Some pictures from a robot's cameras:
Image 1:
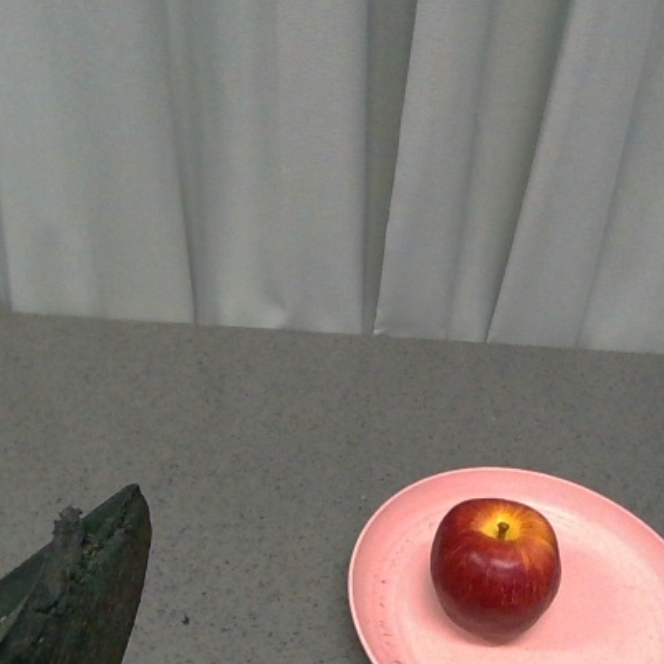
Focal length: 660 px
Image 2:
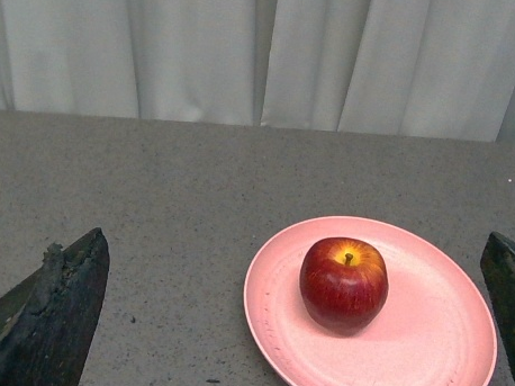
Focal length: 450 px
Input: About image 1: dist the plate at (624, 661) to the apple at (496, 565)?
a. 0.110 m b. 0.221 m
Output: a. 0.110 m
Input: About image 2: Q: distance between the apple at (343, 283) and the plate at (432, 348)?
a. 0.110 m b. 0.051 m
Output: a. 0.110 m
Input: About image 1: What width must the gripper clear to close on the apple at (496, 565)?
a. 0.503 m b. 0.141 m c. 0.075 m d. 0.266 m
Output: c. 0.075 m
